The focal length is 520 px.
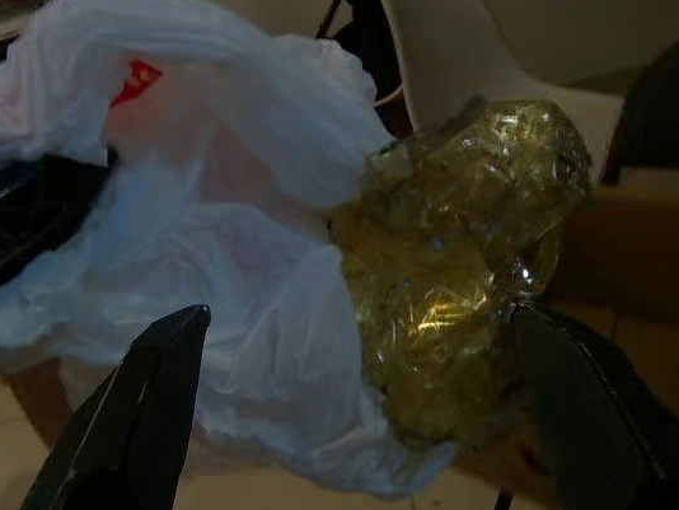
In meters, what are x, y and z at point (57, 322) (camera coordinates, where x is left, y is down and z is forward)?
(0.068, 0.016, 0.123)

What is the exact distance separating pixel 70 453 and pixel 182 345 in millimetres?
28

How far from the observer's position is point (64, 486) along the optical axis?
0.065 m

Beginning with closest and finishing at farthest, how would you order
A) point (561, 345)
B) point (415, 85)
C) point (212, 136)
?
1. point (561, 345)
2. point (212, 136)
3. point (415, 85)

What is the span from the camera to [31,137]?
114 millimetres

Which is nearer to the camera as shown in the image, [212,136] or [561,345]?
[561,345]

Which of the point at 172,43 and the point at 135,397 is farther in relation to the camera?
the point at 172,43

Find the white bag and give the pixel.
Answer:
[169, 201]

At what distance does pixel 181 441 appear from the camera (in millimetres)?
91

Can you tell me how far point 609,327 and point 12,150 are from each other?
683 millimetres

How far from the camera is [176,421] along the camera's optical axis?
88mm

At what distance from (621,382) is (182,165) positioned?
0.114 m

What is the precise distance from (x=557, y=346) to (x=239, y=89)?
0.283 ft

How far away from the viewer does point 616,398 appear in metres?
0.078

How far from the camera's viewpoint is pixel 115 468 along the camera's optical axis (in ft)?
0.218

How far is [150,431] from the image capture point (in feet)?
0.251

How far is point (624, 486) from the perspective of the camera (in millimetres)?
74

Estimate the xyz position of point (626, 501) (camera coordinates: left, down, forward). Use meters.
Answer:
(-0.040, 0.034, 0.074)
